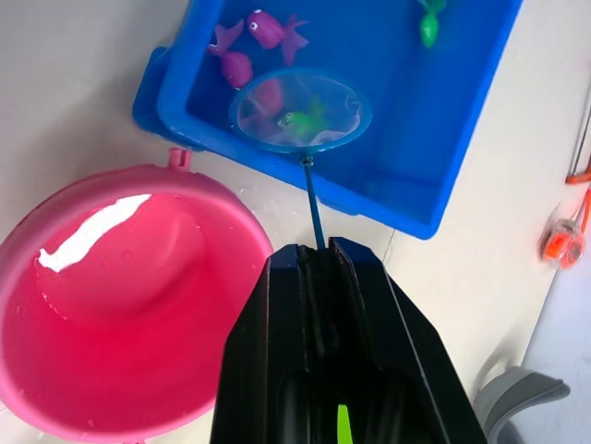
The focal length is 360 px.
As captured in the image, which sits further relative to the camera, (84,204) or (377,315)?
(84,204)

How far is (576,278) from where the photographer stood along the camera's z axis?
565mm

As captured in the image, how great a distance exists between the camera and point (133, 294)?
0.680 ft

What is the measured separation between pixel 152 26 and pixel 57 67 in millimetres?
54

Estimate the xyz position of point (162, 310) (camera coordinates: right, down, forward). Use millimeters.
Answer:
(-78, 54, 213)

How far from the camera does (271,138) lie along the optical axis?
6.60 inches

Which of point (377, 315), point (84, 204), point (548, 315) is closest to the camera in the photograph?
point (377, 315)

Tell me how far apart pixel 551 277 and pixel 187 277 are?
54.1 cm

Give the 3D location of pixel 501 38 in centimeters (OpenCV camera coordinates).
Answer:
(13.8, -12.1, 23.9)

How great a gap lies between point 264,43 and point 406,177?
12.9 centimetres

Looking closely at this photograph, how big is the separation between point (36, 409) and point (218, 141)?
0.12 meters

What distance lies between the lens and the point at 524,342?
520 millimetres

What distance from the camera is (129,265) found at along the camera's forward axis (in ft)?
0.67

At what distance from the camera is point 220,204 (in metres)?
0.16

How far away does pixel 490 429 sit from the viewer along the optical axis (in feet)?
1.53

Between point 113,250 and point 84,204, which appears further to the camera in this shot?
point 113,250

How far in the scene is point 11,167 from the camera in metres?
0.18

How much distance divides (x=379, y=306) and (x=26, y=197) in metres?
0.20

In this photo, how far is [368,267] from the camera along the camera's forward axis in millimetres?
71

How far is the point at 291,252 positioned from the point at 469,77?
0.23 metres

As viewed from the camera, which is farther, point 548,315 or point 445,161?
point 548,315

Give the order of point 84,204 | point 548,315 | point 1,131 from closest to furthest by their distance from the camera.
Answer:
point 84,204
point 1,131
point 548,315

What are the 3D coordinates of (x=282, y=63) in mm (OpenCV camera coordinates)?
(-9, -98, 227)
